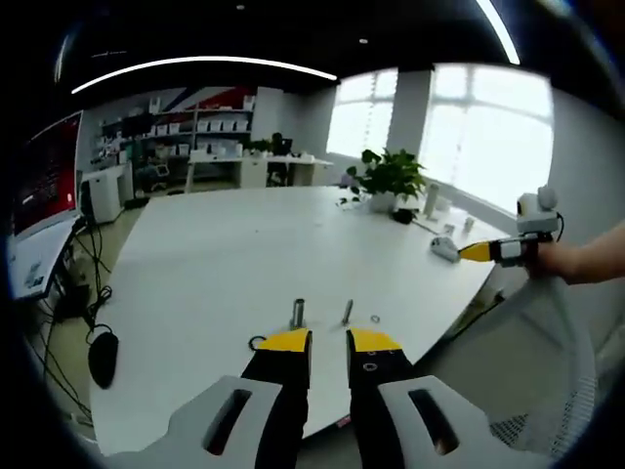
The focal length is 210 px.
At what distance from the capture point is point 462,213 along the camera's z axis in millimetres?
1630

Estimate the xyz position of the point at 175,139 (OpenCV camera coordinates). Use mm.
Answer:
(-3645, -2401, 3573)

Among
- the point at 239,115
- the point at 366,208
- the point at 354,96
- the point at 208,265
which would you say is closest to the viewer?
the point at 208,265

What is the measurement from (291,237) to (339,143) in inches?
154.41

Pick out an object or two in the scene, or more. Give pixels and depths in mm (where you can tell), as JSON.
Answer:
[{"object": "white table", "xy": [225, 274], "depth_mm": 447}, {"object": "small washer", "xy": [375, 319], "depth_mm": 395}, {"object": "thick threaded stud", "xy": [298, 313], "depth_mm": 326}, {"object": "dark ring", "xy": [257, 342]}, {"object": "thinner stud", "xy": [348, 312], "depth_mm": 358}]

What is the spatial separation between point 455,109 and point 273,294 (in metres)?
2.986

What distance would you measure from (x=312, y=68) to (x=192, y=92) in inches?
119.39

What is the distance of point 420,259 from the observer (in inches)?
26.16

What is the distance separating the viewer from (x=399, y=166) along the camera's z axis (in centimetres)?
97.8

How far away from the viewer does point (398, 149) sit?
2.649 metres

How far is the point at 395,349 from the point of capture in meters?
0.084

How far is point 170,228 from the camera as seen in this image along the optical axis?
58.9 cm

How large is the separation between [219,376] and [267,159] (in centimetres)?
309.3

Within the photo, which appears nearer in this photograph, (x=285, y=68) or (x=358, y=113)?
(x=358, y=113)

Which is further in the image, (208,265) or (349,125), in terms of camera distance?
(349,125)

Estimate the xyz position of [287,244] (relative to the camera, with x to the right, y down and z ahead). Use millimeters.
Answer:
(-118, 18, 625)

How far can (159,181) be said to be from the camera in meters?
3.412

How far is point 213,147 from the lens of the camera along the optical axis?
4.200 meters
